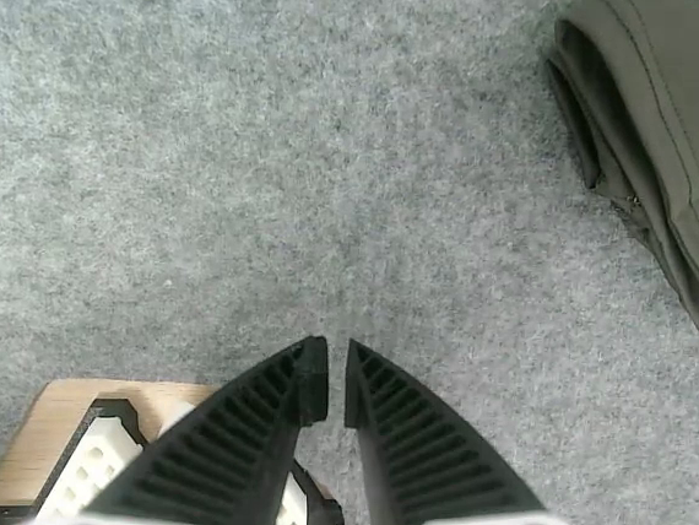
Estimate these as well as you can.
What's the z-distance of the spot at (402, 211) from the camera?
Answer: 218 mm.
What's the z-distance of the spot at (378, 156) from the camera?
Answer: 212 mm.
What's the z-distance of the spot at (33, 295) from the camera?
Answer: 216 mm.
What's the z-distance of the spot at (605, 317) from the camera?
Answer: 238 mm.
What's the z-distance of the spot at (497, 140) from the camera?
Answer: 214 mm.
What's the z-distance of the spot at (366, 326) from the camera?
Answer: 230 mm.
